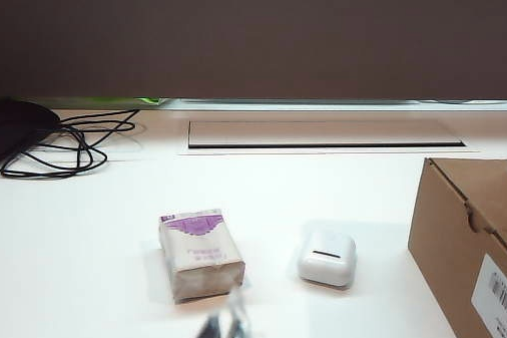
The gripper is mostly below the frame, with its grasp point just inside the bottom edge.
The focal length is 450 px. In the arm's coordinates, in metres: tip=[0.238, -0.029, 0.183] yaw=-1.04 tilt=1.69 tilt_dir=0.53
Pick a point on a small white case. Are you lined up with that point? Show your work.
Small white case: at (329, 258)
Spot straight below the gripper: below the image
Error right in the image ~ 0.056 m
Error up in the image ~ 0.215 m
Image right, in the arm's axes = (cos(yaw), sin(yaw)) = (cos(-1.04), sin(-1.04)) = (0.506, -0.862)
Image up, in the arm's axes = (-sin(yaw), cos(yaw)) = (0.862, 0.506)
Move = error right * image right + error up * image up = 0.056 * (0.506, -0.862) + 0.215 * (0.862, 0.506) = (0.214, 0.061) m
New position = tip + move = (0.238, -0.029) + (0.214, 0.061) = (0.452, 0.032) m
Distance to move = sqrt(0.214**2 + 0.061**2) = 0.223 m
Lined up (within 0.02 m)? 0.223 >= 0.02, so no
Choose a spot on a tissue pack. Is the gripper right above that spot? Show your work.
Tissue pack: at (199, 254)
Spot straight below the gripper: below the image
Error right in the image ~ -0.039 m
Error up in the image ~ 0.200 m
Image right, in the arm's axes = (cos(yaw), sin(yaw)) = (cos(-1.04), sin(-1.04)) = (0.506, -0.862)
Image up, in the arm's axes = (-sin(yaw), cos(yaw)) = (0.862, 0.506)
Move = error right * image right + error up * image up = -0.039 * (0.506, -0.862) + 0.200 * (0.862, 0.506) = (0.153, 0.135) m
New position = tip + move = (0.238, -0.029) + (0.153, 0.135) = (0.391, 0.106) m
Distance to move = sqrt(0.153**2 + 0.135**2) = 0.204 m
Lined up (within 0.02 m)? 0.204 >= 0.02, so no
